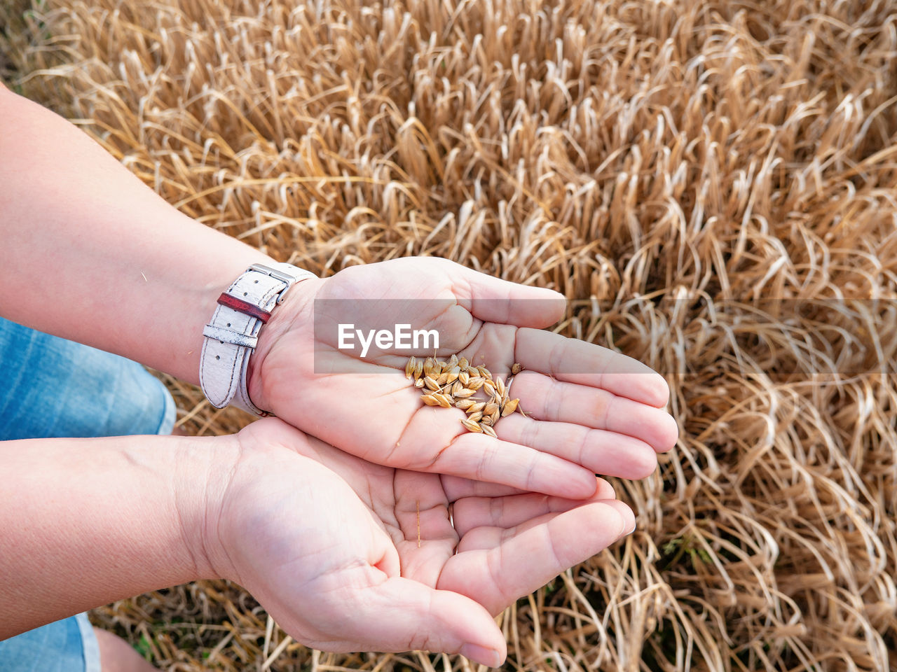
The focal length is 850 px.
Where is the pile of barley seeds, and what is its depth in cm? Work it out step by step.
Location: (464, 390)
Opposite edges: (404, 365), (522, 412)
Span in pixels = √((522 - 404)² + (412 - 365)²) = 127 px
Actual span ≈ 5.0 cm
Depth = focal length × actual span / span in pixels = 850 × 5.0 / 127 = 33.5 cm
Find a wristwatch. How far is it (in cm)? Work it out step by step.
Location: (240, 332)
Opposite edges: (211, 403), (278, 263)
Span in pixels = √((278 - 211)² + (403 - 263)²) = 155 px
Actual span ≈ 6.0 cm
Depth = focal length × actual span / span in pixels = 850 × 6.0 / 155 = 32.9 cm
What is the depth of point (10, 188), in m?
0.323
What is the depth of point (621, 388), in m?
0.314
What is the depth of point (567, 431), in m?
0.313
